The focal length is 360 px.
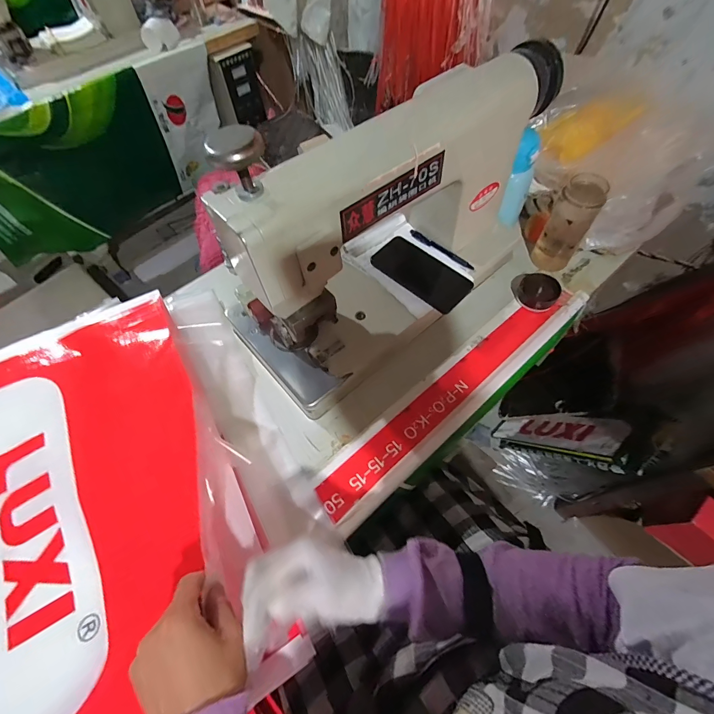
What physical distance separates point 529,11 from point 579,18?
0.120 meters

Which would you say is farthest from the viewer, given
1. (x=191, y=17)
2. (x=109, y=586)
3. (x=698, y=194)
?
(x=191, y=17)

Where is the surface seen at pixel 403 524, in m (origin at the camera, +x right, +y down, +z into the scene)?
(0.075, 0.267, 0.572)

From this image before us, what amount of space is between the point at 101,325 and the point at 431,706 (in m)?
0.607

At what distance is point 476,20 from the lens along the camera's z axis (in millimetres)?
800

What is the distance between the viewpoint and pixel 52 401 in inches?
19.03

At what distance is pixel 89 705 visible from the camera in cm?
33.4

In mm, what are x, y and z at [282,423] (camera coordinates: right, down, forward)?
(-112, 100, 540)

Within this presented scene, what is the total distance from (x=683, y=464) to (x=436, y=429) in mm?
516

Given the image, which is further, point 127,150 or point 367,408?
point 127,150

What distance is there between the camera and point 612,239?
24.30 inches

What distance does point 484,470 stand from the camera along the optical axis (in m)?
1.113

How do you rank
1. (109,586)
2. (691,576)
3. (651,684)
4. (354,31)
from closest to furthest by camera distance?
(651,684), (691,576), (109,586), (354,31)

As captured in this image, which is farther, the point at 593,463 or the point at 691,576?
the point at 593,463

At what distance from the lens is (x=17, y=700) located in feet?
1.132

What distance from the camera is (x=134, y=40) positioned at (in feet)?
3.810

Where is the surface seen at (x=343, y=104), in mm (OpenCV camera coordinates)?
(-49, -924, 1314)

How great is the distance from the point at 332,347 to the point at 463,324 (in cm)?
24.3

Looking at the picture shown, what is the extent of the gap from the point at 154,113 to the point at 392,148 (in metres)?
1.316

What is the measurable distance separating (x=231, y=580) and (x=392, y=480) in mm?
220

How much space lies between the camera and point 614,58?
0.732 meters

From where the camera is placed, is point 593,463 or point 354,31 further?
point 354,31

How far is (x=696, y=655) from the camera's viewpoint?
20.6 centimetres
